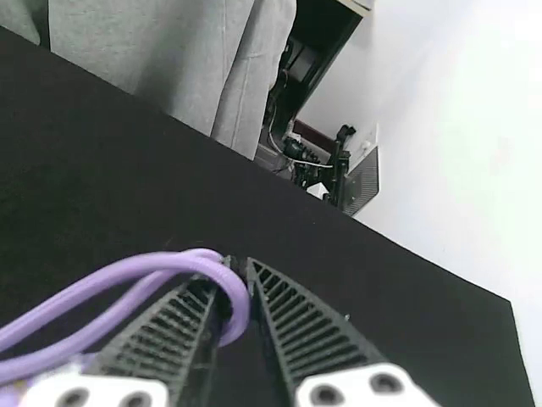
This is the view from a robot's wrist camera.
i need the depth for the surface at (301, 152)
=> 172.4 centimeters
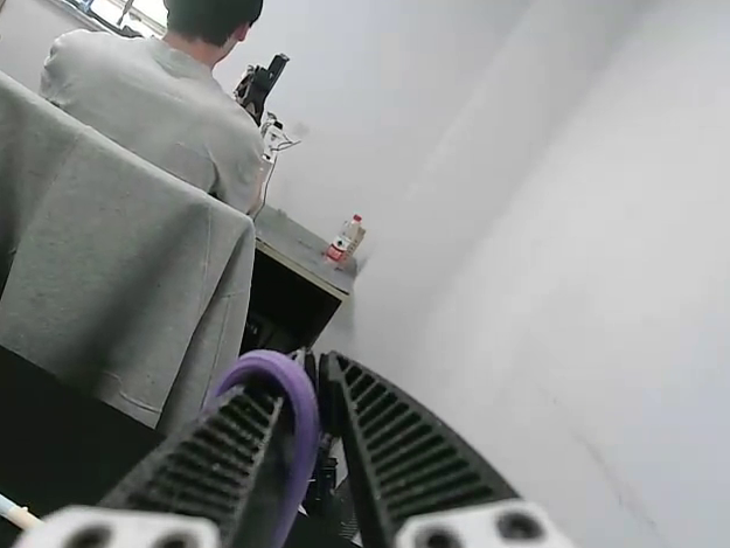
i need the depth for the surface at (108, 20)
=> 211.4 centimeters
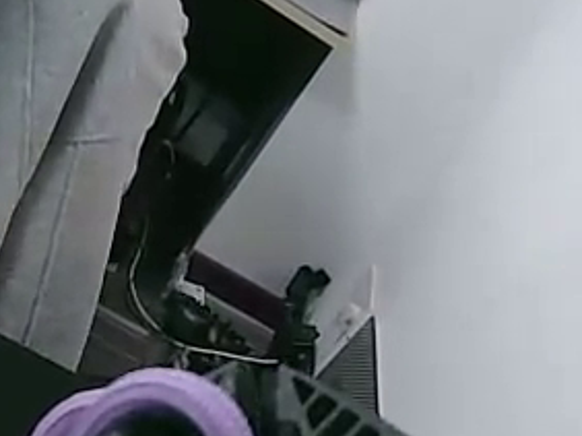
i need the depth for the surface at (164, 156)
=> 192.6 centimeters
